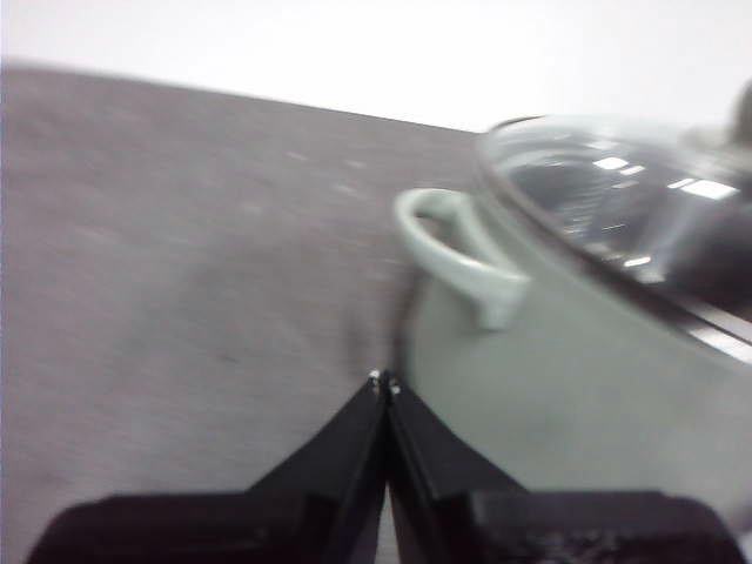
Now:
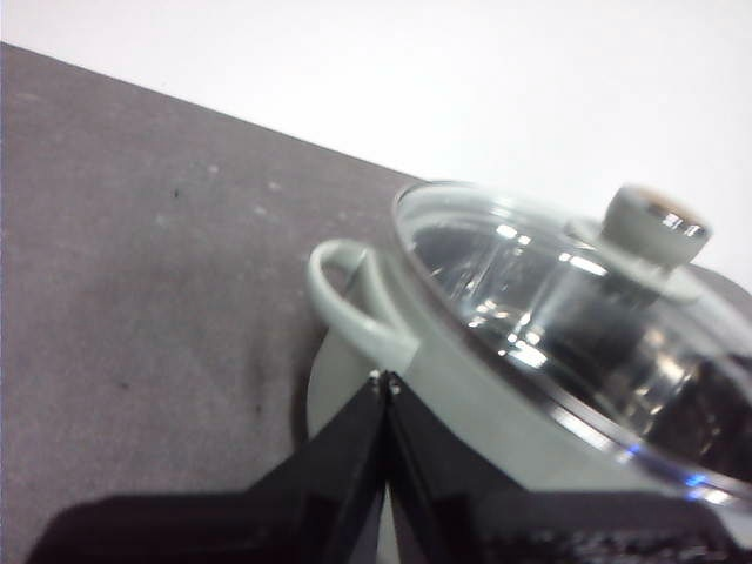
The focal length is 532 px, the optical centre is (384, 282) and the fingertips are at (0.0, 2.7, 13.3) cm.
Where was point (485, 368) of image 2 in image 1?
[608, 292]
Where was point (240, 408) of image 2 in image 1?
[341, 372]
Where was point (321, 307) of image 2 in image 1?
[415, 251]
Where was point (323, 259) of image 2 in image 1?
[412, 206]
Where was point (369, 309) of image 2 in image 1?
[466, 253]
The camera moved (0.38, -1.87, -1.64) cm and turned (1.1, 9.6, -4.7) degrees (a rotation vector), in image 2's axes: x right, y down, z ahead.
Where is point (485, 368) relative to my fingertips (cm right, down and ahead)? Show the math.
In image 1: (608, 292)
Lens distortion: small
Corrected for the turn = (608, 292) rotated by (-1.1, -9.6, 4.7) degrees = (507, 315)
Parallax in y = 315 - 368 = -53 px
Pixels from centre = 315 - 282 = 33 px
Depth = (focal length · move down - pixels from centre · move ahead) / parallax = (532 · (-1.87) - 33 · (-1.64)) / (-53) = (-994.84 - (-54.12)) / (-53) = -940.72 / (-53) = 17.7 cm
Right of the camera = (x - centre x) · depth / focal length = (485 - 384) · 17.7 / 532 = 3.4 cm
Down from the camera = (y - centre y) · depth / focal length = (368 - 282) · 17.7 / 532 = 2.9 cm
Offset = (right, down, depth) - fingertips = (3.4, 2.9, 17.7) - (0.0, 2.7, 13.3) = (3.4, 0.2, 4.4) cm
Would the fingertips close on that exact spot? no
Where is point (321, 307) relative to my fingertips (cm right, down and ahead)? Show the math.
In image 1: (415, 251)
Lens distortion: small
Corrected for the turn = (415, 251) rotated by (-1.1, -9.6, 4.7) degrees = (328, 260)
Parallax in y = 260 - 307 = -47 px
Pixels from centre = 260 - 282 = -22 px
Depth = (focal length · move down - pixels from centre · move ahead) / parallax = (532 · (-1.87) - (-22) · (-1.64)) / (-47) = (-994.84 - 36.08) / (-47) = -1030.92 / (-47) = 21.9 cm
Right of the camera = (x - centre x) · depth / focal length = (321 - 384) · 21.9 / 532 = -2.6 cm
Down from the camera = (y - centre y) · depth / focal length = (307 - 282) · 21.9 / 532 = 1.0 cm
Offset = (right, down, depth) - fingertips = (-2.6, 1.0, 21.9) - (0.0, 2.7, 13.3) = (-2.6, -1.7, 8.6) cm
Would the fingertips close on that exact spot? no
